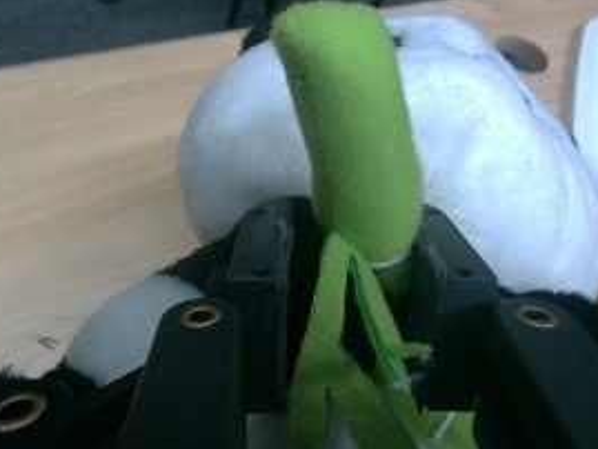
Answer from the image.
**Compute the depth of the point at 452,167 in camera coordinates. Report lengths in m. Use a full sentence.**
The point at 452,167 appears at a camera distance of 0.114 m.

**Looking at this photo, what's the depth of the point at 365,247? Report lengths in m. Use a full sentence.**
The camera sees the point at 365,247 at a depth of 0.086 m.

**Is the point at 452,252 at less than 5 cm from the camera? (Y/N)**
N

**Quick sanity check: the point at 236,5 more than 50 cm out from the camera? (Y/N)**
Y

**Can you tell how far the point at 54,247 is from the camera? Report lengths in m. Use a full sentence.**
Measured from the camera, the point at 54,247 is 0.264 m away.

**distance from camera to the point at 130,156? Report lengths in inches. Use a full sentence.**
In this image, the depth of the point at 130,156 is roughly 12.0 in.

